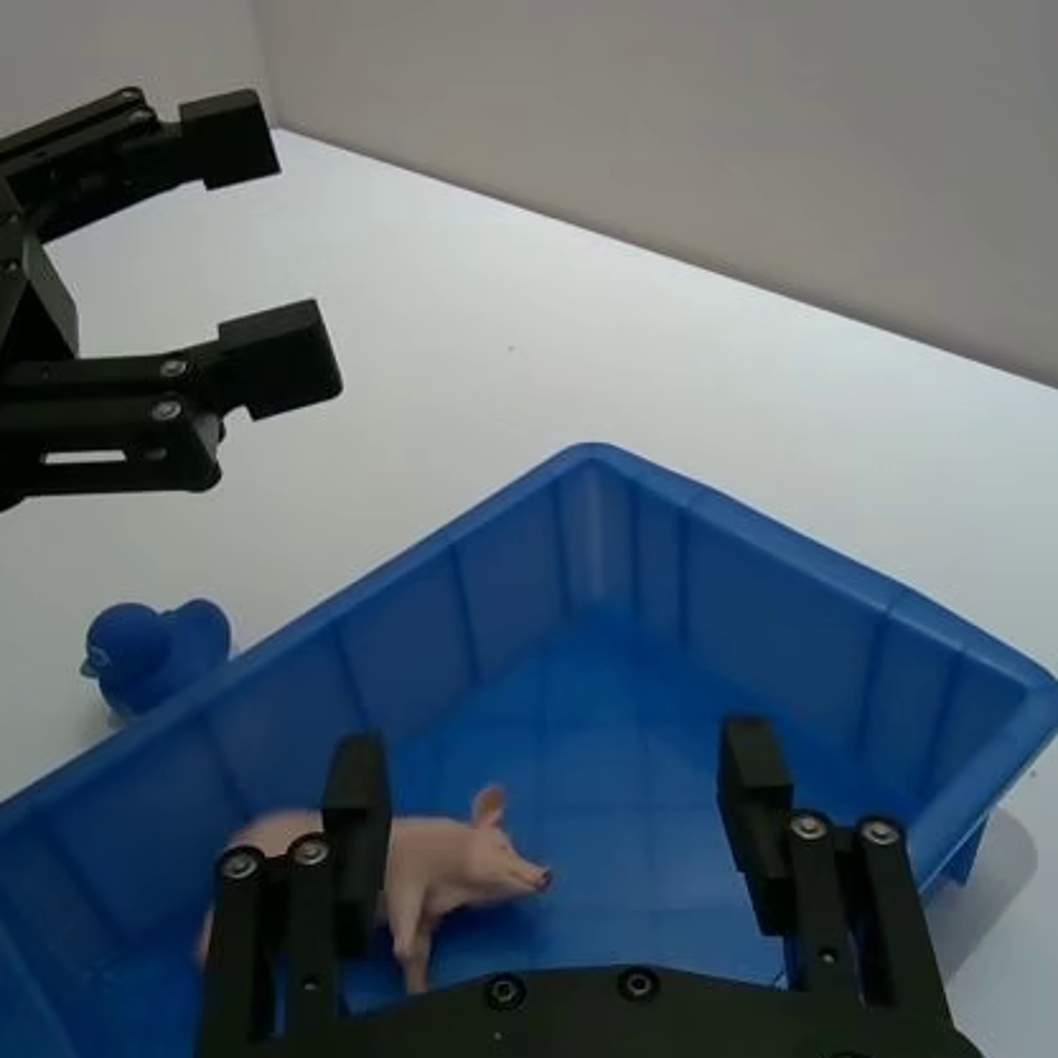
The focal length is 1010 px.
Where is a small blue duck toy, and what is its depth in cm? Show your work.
Location: (153, 647)
Opposite edges: (93, 681), (214, 605)
Apparent size = sqrt((214 - 93)^2 + (681 - 605)^2) = 143 px
Actual size: about 4.9 cm
Depth = focal length * actual size / apparent size = 1010 * 4.9 / 143 = 34.6 cm
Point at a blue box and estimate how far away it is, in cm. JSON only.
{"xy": [835, 583], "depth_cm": 29.6}
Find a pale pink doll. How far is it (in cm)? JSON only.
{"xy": [438, 855], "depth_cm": 27.7}
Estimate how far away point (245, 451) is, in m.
0.504
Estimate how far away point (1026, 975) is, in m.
0.271
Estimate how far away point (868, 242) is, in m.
0.517
